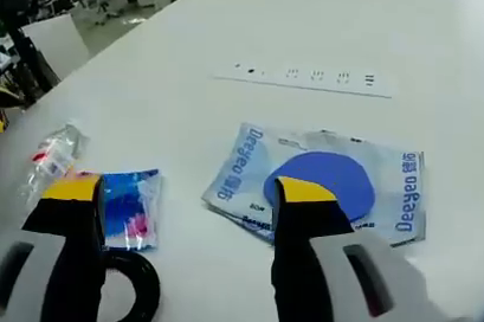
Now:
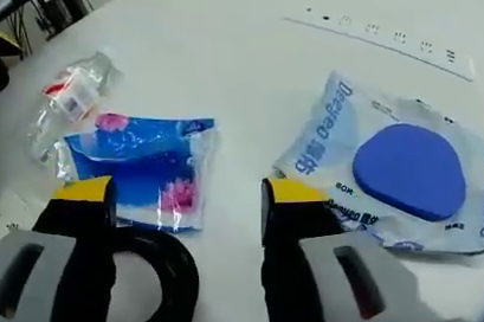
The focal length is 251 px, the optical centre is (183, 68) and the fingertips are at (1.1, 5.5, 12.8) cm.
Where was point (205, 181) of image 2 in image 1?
[155, 213]
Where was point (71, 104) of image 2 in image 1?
[53, 168]
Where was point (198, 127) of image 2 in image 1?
[147, 175]
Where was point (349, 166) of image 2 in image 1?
[261, 190]
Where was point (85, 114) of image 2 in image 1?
[65, 174]
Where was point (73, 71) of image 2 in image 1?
[51, 142]
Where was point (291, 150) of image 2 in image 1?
[213, 185]
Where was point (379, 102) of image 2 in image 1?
[286, 139]
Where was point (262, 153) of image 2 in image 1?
[194, 189]
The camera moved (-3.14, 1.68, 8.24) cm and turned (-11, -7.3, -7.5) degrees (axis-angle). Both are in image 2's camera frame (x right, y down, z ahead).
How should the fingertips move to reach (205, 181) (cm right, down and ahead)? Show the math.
Match in image 1: (155, 213)
Lens distortion: too large to triangulate
Depth ≈ 18.6 cm
Right of the camera ≈ 1.7 cm
Down from the camera ≈ 9.1 cm
Offset = (right, down, depth) - fingertips = (1.7, 9.1, 18.6) - (1.1, 5.5, 12.8) = (0.6, 3.6, 5.8) cm
Would closing now pinch that exact spot? no
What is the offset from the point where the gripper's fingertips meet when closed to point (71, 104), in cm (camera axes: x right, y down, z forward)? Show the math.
Match in image 1: (53, 168)
Lens distortion: too large to triangulate
Depth ≈ 25.3 cm
Right of the camera ≈ -12.3 cm
Down from the camera ≈ 4.0 cm
Offset = (right, down, depth) - fingertips = (-12.3, 4.0, 25.3) - (1.1, 5.5, 12.8) = (-13.4, -1.5, 12.5) cm
Would closing now pinch that exact spot? no
